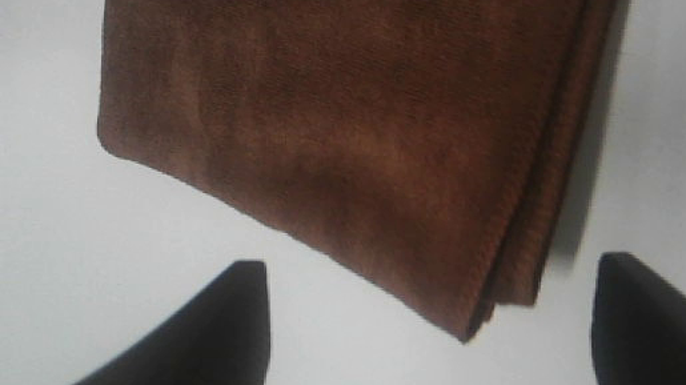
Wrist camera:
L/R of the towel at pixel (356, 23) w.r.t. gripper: left
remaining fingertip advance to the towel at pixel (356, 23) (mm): 110
